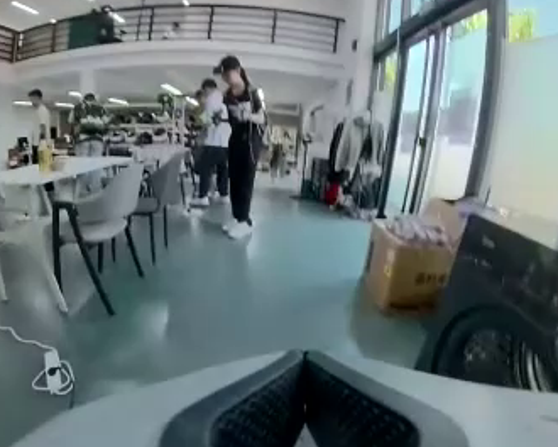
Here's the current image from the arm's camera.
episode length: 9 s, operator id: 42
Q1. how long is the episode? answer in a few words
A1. 9 seconds

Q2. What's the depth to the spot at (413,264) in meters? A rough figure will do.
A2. About 1.4 m.

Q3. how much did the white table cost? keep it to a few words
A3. can't tell from the photo

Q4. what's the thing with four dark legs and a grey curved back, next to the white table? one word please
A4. chair

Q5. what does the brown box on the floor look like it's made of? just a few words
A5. cardboard, by the look of it

